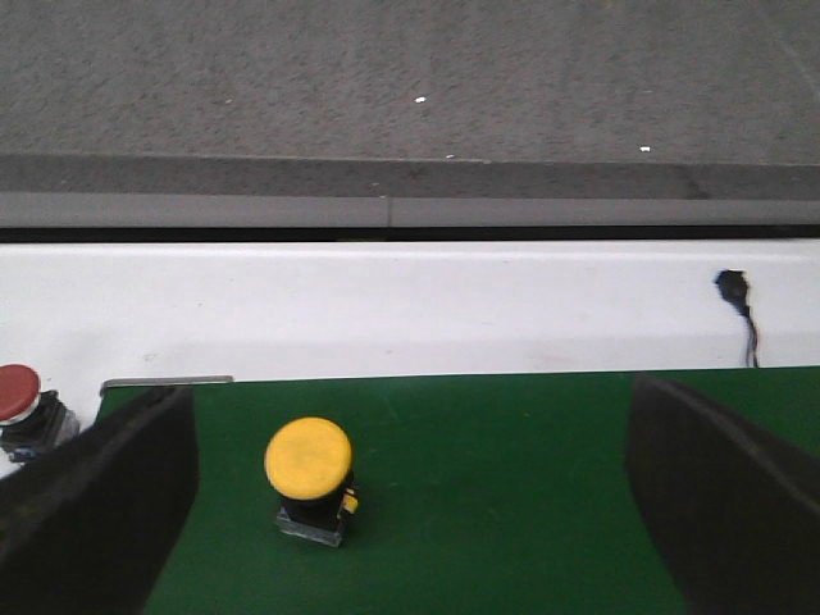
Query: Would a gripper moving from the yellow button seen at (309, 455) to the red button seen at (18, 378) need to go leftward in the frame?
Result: yes
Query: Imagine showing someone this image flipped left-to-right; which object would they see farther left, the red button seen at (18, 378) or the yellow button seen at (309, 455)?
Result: the yellow button
